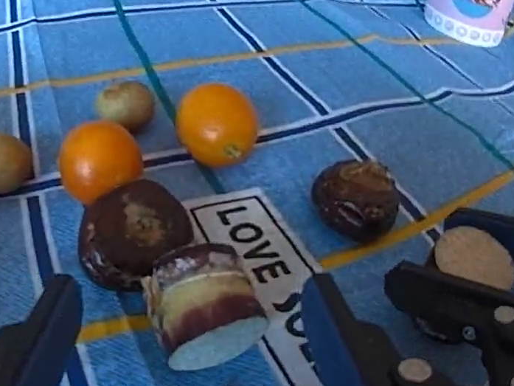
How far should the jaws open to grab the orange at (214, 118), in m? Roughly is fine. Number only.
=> 0.04
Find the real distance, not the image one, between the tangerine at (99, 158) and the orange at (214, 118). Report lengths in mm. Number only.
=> 52
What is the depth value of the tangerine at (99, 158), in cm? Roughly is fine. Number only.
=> 17
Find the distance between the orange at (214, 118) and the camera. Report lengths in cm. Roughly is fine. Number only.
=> 19
